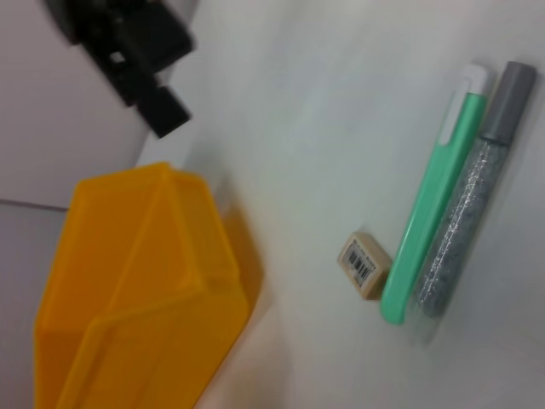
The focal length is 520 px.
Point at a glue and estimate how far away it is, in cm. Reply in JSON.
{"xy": [473, 221], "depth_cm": 22.4}
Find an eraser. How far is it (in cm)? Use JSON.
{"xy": [366, 265], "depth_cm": 27.0}
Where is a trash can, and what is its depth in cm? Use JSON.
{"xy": [137, 290], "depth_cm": 48.7}
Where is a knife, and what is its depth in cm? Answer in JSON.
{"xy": [434, 196], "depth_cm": 23.7}
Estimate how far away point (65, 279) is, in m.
0.458
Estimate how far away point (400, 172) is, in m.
0.274
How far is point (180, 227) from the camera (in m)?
0.369
